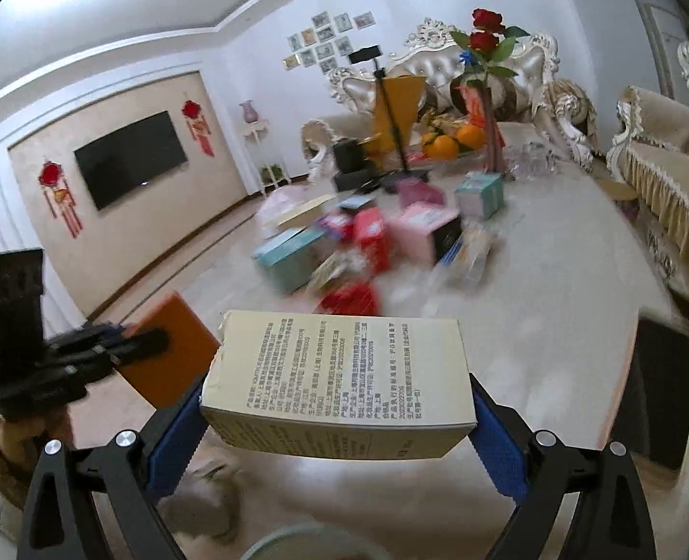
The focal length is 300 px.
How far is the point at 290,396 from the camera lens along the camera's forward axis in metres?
0.09

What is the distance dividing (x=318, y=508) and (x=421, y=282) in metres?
0.24

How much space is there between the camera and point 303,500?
151 millimetres

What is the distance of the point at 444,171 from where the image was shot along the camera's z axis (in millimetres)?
649

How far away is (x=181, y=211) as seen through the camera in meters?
2.95

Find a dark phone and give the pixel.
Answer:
(656, 386)

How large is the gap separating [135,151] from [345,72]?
7.343 ft

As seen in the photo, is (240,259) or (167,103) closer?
(240,259)

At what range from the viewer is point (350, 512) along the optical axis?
0.14 m

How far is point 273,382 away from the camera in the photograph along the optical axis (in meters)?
0.09

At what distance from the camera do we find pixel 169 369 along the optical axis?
0.551 ft

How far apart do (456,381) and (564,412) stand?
0.13 metres

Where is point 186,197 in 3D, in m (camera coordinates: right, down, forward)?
(-1.810, -0.974, 2.981)

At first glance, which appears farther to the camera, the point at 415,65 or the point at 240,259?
the point at 415,65

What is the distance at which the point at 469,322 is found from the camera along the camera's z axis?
9.56 inches

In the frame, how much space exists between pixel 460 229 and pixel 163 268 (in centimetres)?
304.9

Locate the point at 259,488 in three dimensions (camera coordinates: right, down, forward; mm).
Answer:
(-59, 146, 164)

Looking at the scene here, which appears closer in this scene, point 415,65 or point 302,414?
point 302,414
